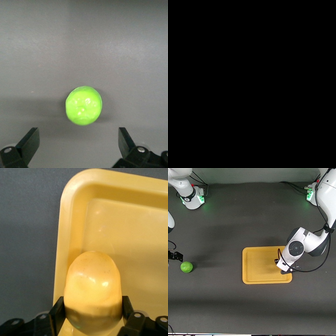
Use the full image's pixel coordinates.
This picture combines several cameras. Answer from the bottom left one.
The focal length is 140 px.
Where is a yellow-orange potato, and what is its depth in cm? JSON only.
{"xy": [93, 287], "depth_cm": 12.8}
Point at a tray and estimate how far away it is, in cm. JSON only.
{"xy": [159, 258], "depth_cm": 18.6}
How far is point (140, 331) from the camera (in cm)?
8.8
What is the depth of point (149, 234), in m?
0.18
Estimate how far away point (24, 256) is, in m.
0.19
